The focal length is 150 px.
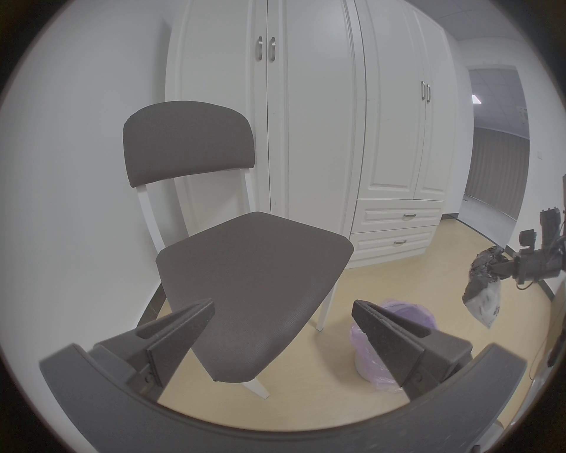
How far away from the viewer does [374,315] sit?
0.214 ft

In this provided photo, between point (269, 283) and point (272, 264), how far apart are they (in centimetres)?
4.7

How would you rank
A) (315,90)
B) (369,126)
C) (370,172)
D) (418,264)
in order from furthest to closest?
(418,264) > (370,172) > (369,126) > (315,90)

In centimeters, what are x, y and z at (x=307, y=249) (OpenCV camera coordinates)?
(5.6, 4.9, 33.2)

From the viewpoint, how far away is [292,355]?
459 millimetres

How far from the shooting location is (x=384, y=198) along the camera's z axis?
2.212 ft

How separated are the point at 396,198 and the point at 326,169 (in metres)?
0.442

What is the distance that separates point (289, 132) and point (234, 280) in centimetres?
53.1

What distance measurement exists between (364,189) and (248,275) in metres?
0.639

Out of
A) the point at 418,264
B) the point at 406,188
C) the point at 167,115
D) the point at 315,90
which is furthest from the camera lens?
the point at 418,264

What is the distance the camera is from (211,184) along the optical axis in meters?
0.566

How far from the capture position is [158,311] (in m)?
0.562

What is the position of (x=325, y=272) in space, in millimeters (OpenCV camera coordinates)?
(78, 84, 266)

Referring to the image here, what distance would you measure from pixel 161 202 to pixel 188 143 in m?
0.580

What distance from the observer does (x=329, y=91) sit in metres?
0.447

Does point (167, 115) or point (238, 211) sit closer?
point (167, 115)

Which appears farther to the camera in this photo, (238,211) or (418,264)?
(418,264)

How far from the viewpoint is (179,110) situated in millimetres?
281

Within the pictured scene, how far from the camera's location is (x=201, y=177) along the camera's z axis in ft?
1.804

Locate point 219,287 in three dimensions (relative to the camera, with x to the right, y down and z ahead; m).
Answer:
(-0.106, 0.101, 0.234)

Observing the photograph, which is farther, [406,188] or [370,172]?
[406,188]

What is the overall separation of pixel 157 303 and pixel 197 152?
734 millimetres

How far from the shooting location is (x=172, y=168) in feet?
1.014
